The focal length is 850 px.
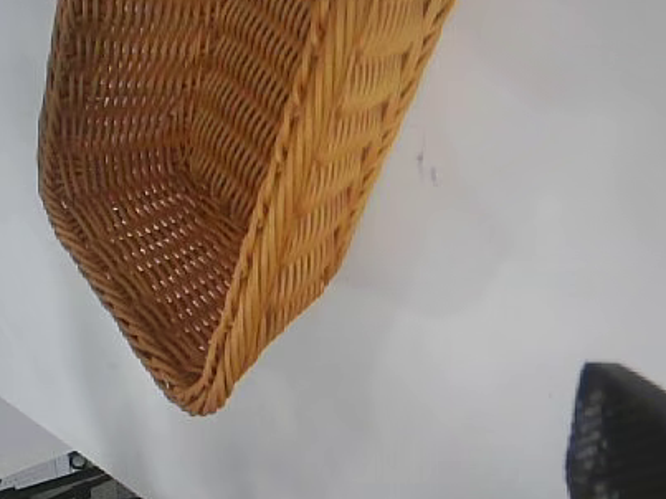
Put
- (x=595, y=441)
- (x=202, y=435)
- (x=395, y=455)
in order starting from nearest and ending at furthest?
(x=595, y=441)
(x=395, y=455)
(x=202, y=435)

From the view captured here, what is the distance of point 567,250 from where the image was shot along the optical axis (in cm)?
31.6

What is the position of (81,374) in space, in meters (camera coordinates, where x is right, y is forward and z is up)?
(-0.202, 0.677, -0.101)

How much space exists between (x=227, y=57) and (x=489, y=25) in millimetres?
151

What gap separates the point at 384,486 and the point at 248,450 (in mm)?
113

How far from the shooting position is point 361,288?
1.310 ft

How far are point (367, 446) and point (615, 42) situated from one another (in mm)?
224

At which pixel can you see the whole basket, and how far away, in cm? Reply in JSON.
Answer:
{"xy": [243, 66], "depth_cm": 41.4}

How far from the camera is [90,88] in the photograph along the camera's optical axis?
405 mm

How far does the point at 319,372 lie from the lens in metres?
0.44

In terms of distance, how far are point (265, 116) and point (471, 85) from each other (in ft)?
0.39

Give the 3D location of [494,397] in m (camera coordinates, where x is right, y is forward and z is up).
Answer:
(0.064, 0.352, -0.059)

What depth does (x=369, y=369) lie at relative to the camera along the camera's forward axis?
1.332 ft

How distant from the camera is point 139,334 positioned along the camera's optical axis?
381 millimetres

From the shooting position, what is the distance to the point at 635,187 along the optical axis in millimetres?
293

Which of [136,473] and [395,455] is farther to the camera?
[136,473]

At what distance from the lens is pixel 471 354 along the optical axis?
0.36m

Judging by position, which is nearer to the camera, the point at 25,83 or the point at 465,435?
the point at 465,435
